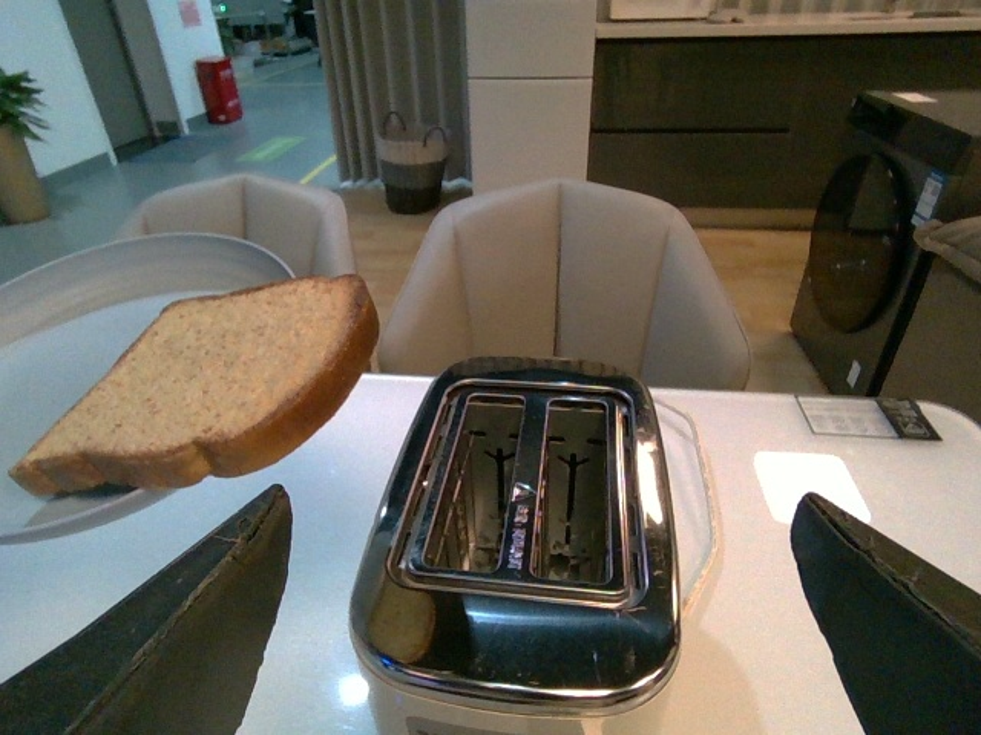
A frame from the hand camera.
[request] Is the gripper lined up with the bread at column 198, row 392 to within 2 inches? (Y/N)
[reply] N
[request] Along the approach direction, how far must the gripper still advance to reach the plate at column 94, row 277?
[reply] Estimated 256 millimetres.
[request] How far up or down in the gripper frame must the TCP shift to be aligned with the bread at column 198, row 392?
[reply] The gripper should go 55 millimetres down.
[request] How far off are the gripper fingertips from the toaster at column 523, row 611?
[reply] Approximately 188 millimetres.
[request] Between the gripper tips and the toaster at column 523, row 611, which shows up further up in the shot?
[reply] In the shot, the gripper tips appear further up.
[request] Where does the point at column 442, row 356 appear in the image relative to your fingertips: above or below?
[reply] The point at column 442, row 356 appears above the fingertips in the image.
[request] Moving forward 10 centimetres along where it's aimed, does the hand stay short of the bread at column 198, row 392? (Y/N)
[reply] Y
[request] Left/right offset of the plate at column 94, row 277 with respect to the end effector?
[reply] About 239 millimetres left, I think.
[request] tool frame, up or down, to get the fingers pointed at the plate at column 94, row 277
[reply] Shift down.
